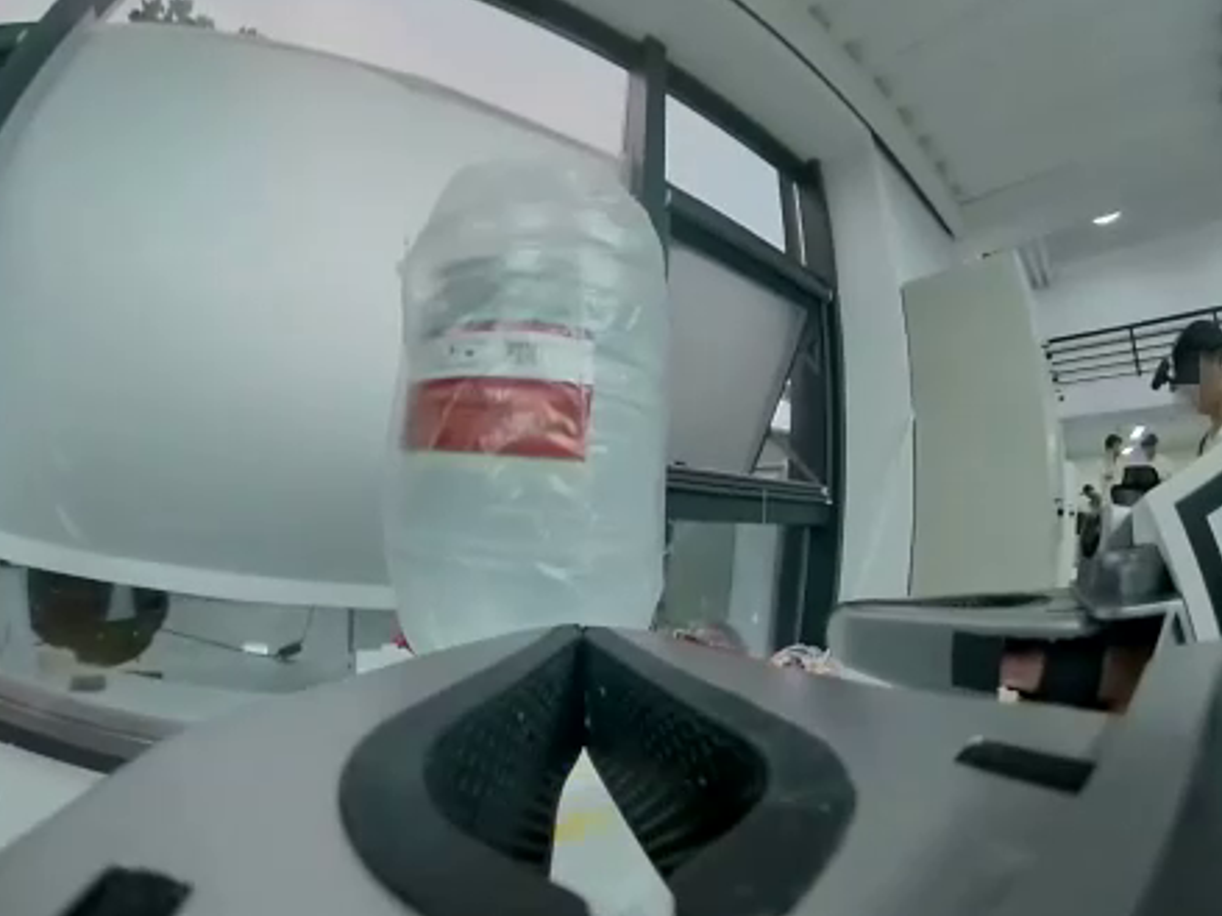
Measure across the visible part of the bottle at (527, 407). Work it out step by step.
Real size ≈ 21.5 cm
Opposite edges: (402, 407), (663, 407)
Size in the image = 663 - 402 = 261 px
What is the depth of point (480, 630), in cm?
28.5
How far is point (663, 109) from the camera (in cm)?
114.7
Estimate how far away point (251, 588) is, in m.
0.64
